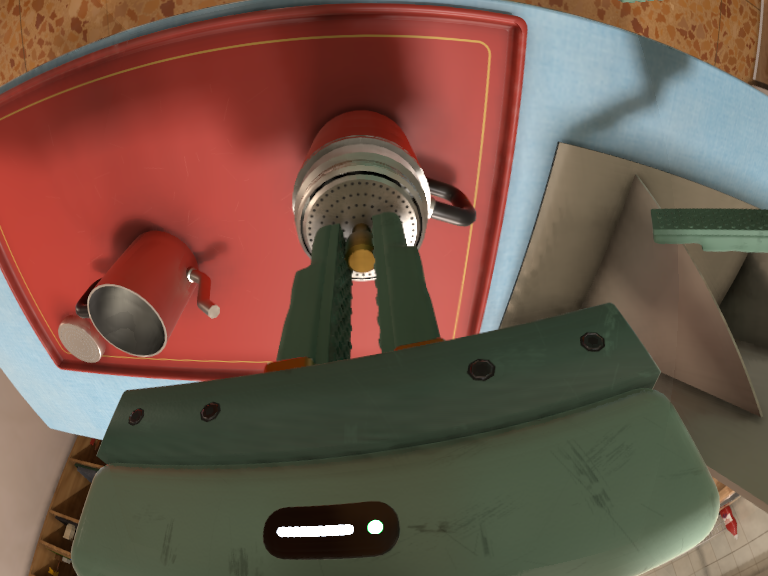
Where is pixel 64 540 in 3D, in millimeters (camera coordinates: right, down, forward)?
(-1758, 1390, 1182)

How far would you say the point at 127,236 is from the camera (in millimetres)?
261

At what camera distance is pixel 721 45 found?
748mm

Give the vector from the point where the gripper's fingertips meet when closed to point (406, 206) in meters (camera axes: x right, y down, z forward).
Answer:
(0.018, -0.014, 0.001)

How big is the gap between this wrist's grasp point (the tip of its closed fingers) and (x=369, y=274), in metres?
0.02

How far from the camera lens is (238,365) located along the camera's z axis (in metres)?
0.35

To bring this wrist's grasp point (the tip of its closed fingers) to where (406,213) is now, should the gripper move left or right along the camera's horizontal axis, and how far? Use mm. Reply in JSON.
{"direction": "right", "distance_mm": 18}

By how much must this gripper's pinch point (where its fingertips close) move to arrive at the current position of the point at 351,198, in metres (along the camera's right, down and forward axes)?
(-0.004, -0.017, -0.003)

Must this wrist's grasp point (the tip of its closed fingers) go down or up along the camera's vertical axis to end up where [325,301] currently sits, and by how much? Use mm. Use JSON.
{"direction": "down", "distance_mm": 23}

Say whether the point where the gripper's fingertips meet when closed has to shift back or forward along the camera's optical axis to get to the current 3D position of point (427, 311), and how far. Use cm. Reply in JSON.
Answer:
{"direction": "back", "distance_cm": 5.8}

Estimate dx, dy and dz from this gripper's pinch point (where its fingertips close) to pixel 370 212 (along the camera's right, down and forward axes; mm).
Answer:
(3, -12, 2)

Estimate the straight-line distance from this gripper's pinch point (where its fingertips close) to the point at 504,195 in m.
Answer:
0.14

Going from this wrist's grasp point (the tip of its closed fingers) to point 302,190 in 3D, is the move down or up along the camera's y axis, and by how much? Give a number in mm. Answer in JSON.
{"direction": "up", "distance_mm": 23}

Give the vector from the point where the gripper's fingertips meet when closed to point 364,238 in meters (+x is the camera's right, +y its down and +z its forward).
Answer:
(0.002, 0.001, -0.011)

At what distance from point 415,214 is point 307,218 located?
0.148ft

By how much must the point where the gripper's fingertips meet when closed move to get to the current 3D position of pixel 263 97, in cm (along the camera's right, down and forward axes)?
(-6.9, -10.3, 6.0)

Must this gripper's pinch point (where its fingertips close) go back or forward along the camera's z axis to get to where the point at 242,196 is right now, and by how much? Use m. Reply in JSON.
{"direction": "forward", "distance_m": 0.101}

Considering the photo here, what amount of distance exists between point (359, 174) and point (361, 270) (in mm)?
39

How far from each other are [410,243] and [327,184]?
1.74 inches

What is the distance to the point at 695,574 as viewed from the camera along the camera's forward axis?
125.1 cm
